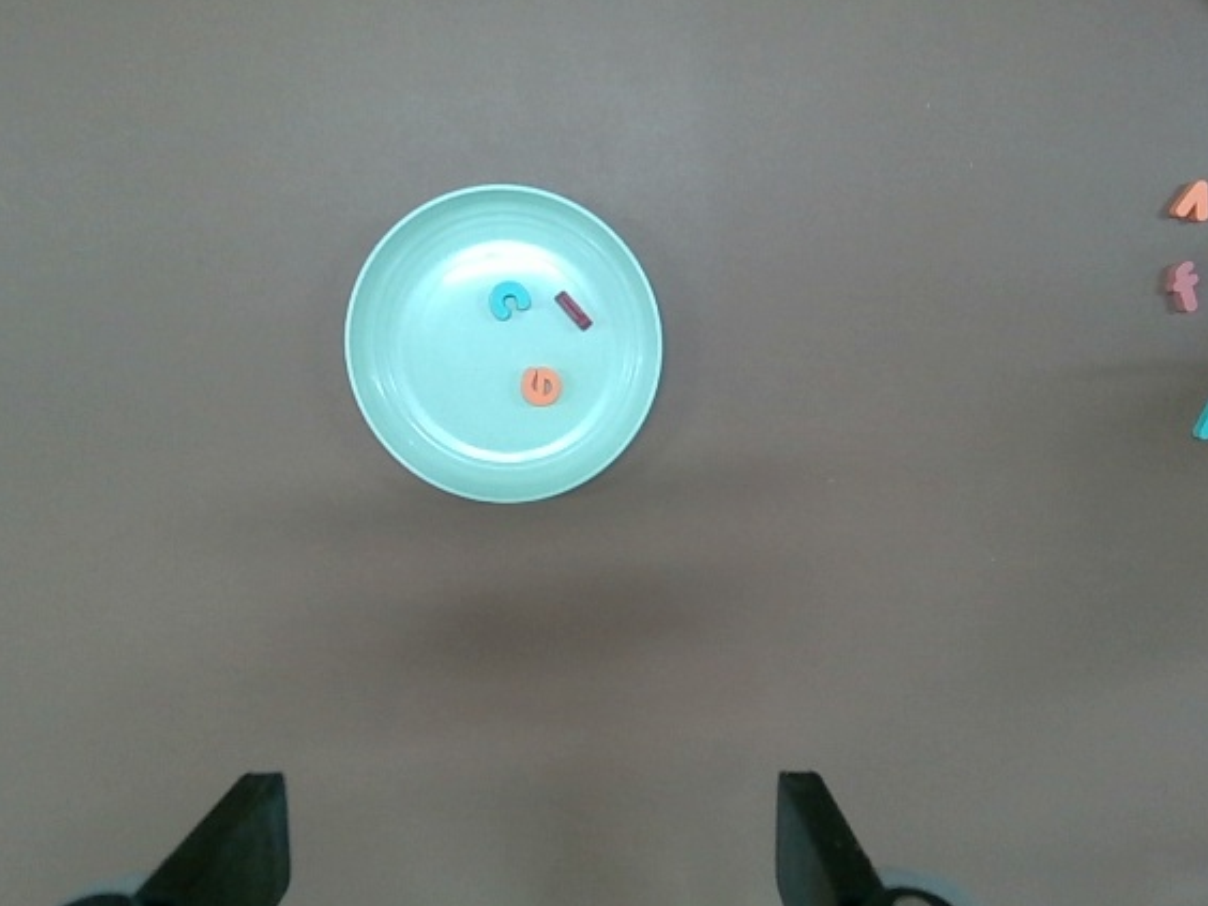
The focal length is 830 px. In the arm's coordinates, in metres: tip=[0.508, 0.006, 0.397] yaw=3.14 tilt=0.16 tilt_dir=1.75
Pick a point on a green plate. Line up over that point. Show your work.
Green plate: at (440, 369)
Going straight down, the gripper lands at: (553, 425)
Offset right in the image ≈ -0.072 m
Offset up in the image ≈ 0.039 m
Image right, in the arm's axes = (cos(yaw), sin(yaw)) = (cos(3.14), sin(3.14)) = (-1.000, 0.002)
Image up, in the arm's axes = (-sin(yaw), cos(yaw)) = (-0.002, -1.000)
Move = offset right × image right + offset up × image up = -0.072 × (-1.000, 0.002) + 0.039 × (-0.002, -1.000) = (0.072, -0.039) m
New position = tip + move = (0.508, 0.006) + (0.072, -0.039) = (0.580, -0.033) m
Distance to move = √(0.072² + (-0.039)²) = 0.082 m
Lined up before moving (within 0.02 m)? 0.082 ≥ 0.02, so no
